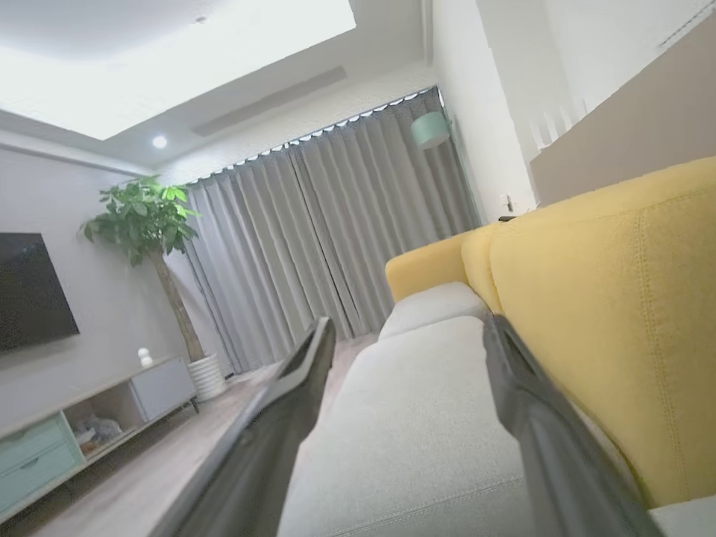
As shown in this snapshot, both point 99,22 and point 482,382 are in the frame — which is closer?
point 482,382

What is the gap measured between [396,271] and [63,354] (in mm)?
2251

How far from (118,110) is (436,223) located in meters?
2.65

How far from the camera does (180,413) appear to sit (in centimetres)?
309.4

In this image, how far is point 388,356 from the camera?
3.882 feet

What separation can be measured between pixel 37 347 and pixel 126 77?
180.0cm

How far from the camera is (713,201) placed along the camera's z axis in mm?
363

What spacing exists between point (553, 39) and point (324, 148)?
2468 millimetres

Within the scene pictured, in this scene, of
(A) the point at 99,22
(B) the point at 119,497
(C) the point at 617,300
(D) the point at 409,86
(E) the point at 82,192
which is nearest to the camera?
(C) the point at 617,300

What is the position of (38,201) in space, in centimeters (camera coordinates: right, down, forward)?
(-214.8, -45.0, 272.1)

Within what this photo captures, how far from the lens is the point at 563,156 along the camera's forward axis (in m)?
1.22

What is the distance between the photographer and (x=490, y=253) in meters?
1.43

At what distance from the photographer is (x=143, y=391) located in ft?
8.33

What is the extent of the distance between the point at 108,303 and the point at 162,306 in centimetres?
51.2

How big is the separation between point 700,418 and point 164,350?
11.614 ft

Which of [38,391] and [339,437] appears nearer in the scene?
[339,437]

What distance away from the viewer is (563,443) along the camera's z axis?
62mm

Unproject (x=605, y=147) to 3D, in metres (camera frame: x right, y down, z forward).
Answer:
(0.660, -0.327, 0.924)

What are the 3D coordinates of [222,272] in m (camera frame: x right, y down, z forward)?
(-1.370, 0.051, 3.962)

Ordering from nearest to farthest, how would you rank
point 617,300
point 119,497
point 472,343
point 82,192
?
point 617,300 < point 472,343 < point 119,497 < point 82,192

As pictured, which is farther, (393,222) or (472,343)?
(393,222)

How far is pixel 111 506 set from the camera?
172.4cm

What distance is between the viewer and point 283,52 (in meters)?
2.85
